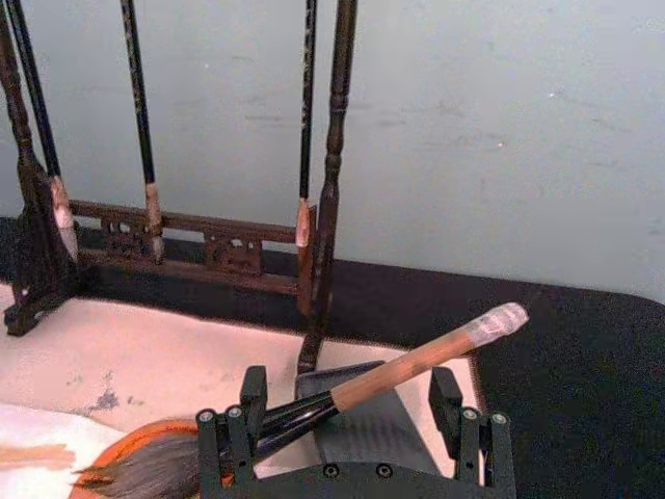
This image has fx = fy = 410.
Which is farther from the spot the photo was taken from, the inkstone seen at (155,436) or the dark grey block seen at (363,436)? The inkstone
camera to the brush seen at (416,360) distance pls
In m, please. Approximately 0.216 metres
How long would a straight line from the brush seen at (416,360) to the surface at (176,440) be? In m, please. Approximately 0.159 metres
What's the distance to the surface at (176,440) from the camera position? In m, please. Approximately 0.254 metres
Any idea how far the inkstone seen at (155,436) is from the dark grey block seen at (363,436)? In m, please. Approximately 0.137 metres
Does the surface at (280,296) appear closer to the camera than the surface at (103,253) in this picture? No
Tell me the distance from the camera to the surface at (62,188). In m, please. Approximately 0.325 metres
How far off is the surface at (280,133) from whoever took this picture? In m, please. Approximately 0.451 metres
